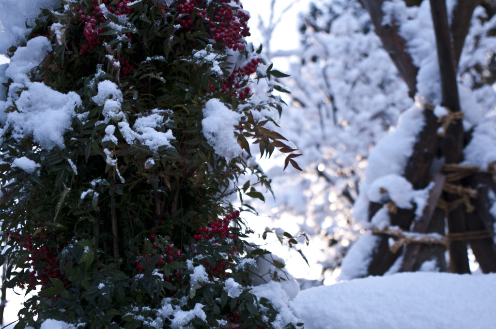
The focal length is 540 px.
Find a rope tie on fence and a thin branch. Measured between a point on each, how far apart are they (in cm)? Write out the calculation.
Rope tie on fence: pixel (427, 237), depth ~ 298.7 cm
Thin branch: pixel (114, 229), depth ~ 165.9 cm
Difference across the image ~ 142.3 cm
Depth difference = 298.7 - 165.9 = 132.8 cm
Total distance = sqrt(difference across the image**2 + depth difference**2) = sqrt(142.3**2 + 132.8**2) = 194.6 cm
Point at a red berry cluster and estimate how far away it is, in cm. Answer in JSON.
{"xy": [40, 259], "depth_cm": 165.3}
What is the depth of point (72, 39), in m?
1.681
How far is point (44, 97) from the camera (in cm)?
162.5
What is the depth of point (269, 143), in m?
1.581
